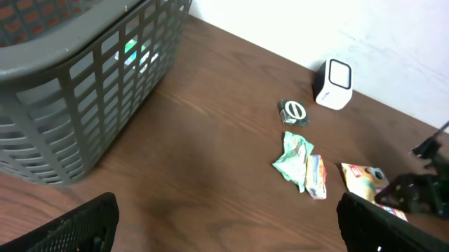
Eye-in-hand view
How big is the snack bag at pixel x=316, y=174 along its longest side? (Unit: inches) Format: JSON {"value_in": 3.5}
The snack bag at pixel x=316, y=174 less wide than 0.7 inches? Format: JSON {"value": false}
What's the distance from my viewpoint to the grey basket at pixel x=81, y=73? (Unit: inches) Format: JSON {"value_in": 7.0}
